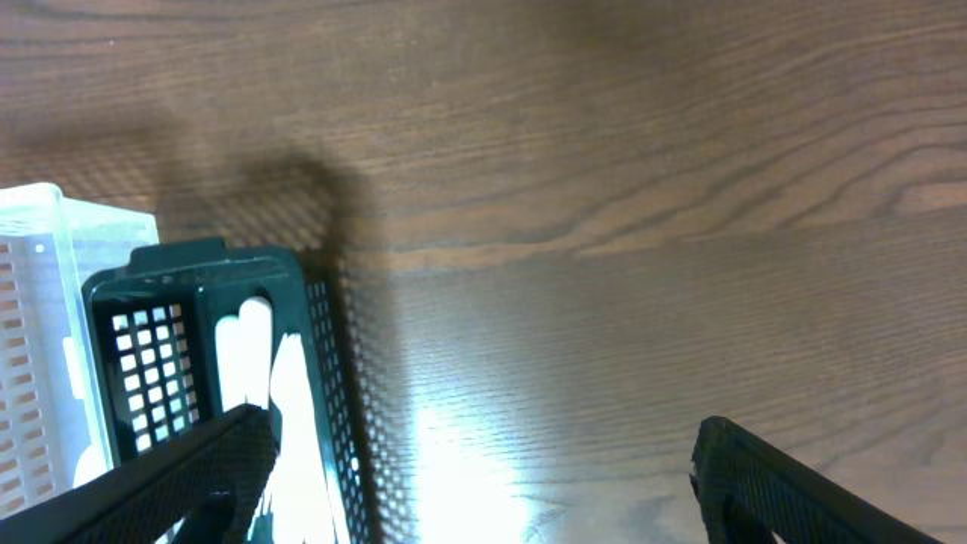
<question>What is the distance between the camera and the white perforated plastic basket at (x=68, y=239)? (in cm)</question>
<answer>Maybe 26.9 cm.</answer>
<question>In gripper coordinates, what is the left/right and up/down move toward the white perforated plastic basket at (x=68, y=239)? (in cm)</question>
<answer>You'd move 22.9 cm to the left and 2.5 cm down.</answer>
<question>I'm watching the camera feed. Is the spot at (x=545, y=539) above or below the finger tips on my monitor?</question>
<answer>The spot at (x=545, y=539) appears below the finger tips in the picture.</answer>
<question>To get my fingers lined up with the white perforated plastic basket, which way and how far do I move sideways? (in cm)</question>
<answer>Something like 22.9 cm to the left.</answer>
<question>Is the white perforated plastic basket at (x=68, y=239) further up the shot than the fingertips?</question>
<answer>Yes.</answer>
